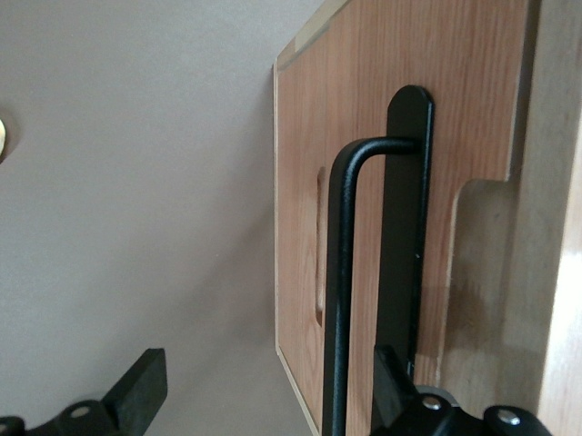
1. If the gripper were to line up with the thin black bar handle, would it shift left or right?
right
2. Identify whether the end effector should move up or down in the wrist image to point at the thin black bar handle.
up
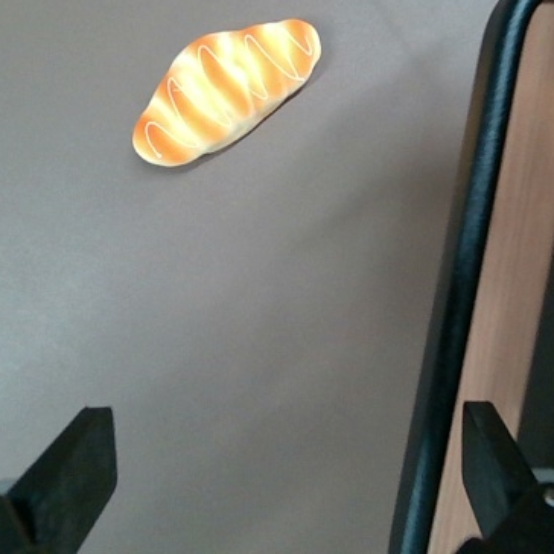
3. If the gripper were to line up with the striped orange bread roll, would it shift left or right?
left
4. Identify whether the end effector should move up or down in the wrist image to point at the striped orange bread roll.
up
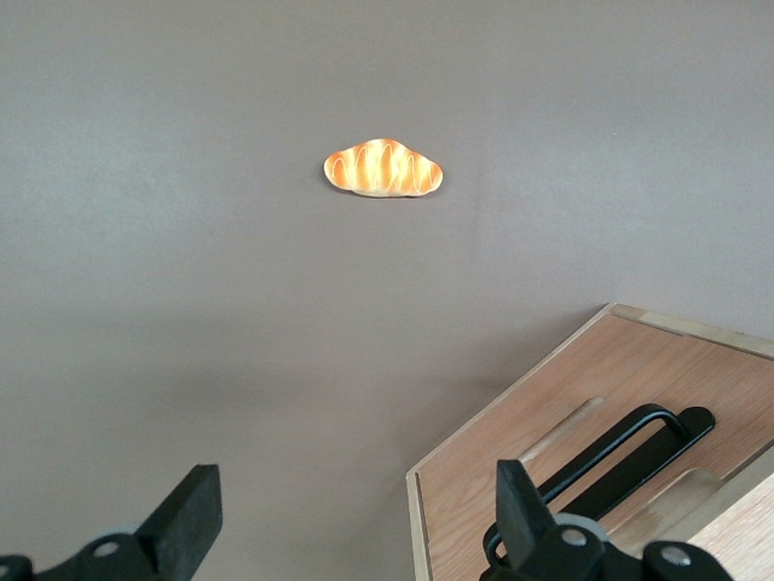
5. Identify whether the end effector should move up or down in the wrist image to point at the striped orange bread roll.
up
